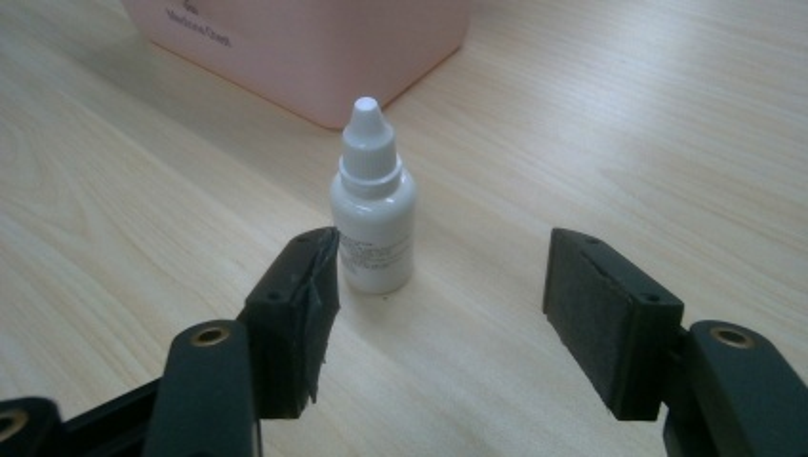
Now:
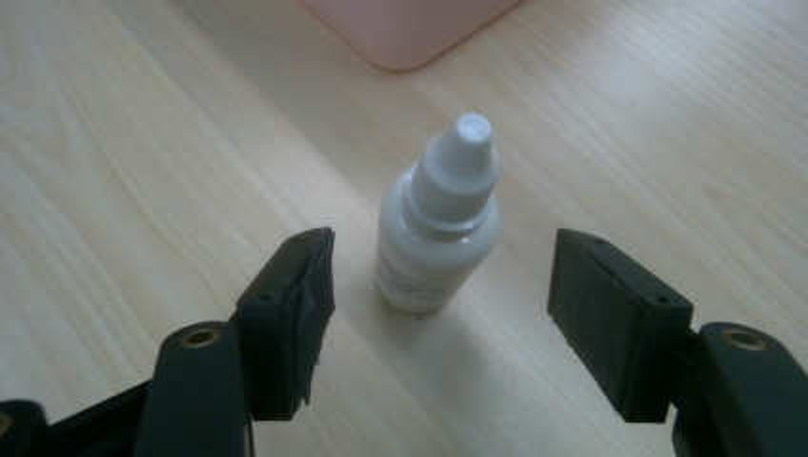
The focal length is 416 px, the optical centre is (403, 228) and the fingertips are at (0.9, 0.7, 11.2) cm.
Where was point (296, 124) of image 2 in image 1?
[268, 180]
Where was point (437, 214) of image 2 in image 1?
[365, 174]
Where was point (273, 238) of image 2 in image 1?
[259, 262]
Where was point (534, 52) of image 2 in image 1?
[447, 102]
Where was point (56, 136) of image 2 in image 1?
[77, 219]
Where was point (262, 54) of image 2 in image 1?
[235, 138]
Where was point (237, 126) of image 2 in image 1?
[222, 190]
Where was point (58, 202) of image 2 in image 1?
[81, 264]
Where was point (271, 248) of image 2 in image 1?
[261, 267]
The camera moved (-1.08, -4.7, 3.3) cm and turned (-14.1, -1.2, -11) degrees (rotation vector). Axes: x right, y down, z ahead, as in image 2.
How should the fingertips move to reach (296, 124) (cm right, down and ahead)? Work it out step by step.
Same point in image 1: (268, 180)
Lens distortion: small
Without the rotation = (268, 180) rotated by (14.1, 1.2, 11) degrees = (291, 46)
Disparity in y = 46 - 124 = -78 px
Pixels from centre = 46 - 228 = -182 px
Depth = (focal length · move down - pixels from centre · move ahead) / disparity = (416 · (-4.7) - (-182) · 3.3) / (-78) = (-1955.2 - (-600.6)) / (-78) = -1354.6 / (-78) = 17.4 cm
Right of the camera = (x - centre x) · depth / focal length = (296 - 403) · 17.4 / 416 = -4.5 cm
Down from the camera = (y - centre y) · depth / focal length = (124 - 228) · 17.4 / 416 = -4.3 cm
Offset = (right, down, depth) - fingertips = (-4.5, -4.3, 17.4) - (0.9, 0.7, 11.2) = (-5.4, -5.0, 6.2) cm
Between the fingers? no
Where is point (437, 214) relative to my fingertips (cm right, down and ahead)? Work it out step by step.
Same point in image 1: (365, 174)
Lens distortion: small
Without the rotation = (365, 174) rotated by (14.1, 1.2, 11) degrees = (393, 59)
Disparity in y = 59 - 214 = -155 px
Pixels from centre = 59 - 228 = -169 px
Depth = (focal length · move down - pixels from centre · move ahead) / disparity = (416 · (-4.7) - (-169) · 3.3) / (-155) = (-1955.2 - (-557.7)) / (-155) = -1397.5 / (-155) = 9.0 cm
Right of the camera = (x - centre x) · depth / focal length = (437 - 403) · 9.0 / 416 = 0.7 cm
Down from the camera = (y - centre y) · depth / focal length = (214 - 228) · 9.0 / 416 = -0.3 cm
Offset = (right, down, depth) - fingertips = (0.7, -0.3, 9.0) - (0.9, 0.7, 11.2) = (-0.2, -1.0, -2.2) cm
Between the fingers? maybe
